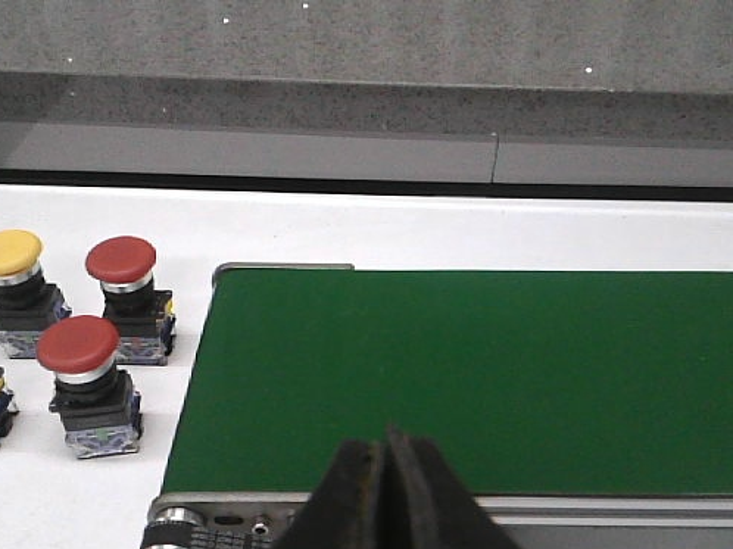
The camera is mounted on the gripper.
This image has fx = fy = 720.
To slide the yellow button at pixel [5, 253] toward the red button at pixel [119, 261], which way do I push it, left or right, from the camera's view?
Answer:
right
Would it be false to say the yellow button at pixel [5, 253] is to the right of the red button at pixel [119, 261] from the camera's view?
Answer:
yes
